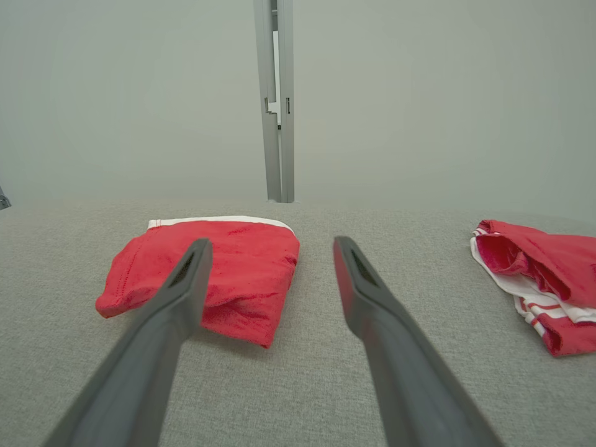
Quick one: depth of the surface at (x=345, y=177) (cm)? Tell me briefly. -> Seen from the camera, the surface at (x=345, y=177) lies at a depth of 78.6 cm.
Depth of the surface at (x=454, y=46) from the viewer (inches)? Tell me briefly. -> In this image, the depth of the surface at (x=454, y=46) is roughly 24.8 in.
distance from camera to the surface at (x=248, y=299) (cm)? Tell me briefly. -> The camera is separated from the surface at (x=248, y=299) by 22.9 cm.
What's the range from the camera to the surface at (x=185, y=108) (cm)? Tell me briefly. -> The camera sees the surface at (x=185, y=108) at a depth of 76.5 cm.
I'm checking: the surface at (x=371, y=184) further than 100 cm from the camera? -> nope
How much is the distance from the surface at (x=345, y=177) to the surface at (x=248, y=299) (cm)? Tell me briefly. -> Taking depth into account, the surface at (x=345, y=177) and the surface at (x=248, y=299) are 60.3 cm apart.
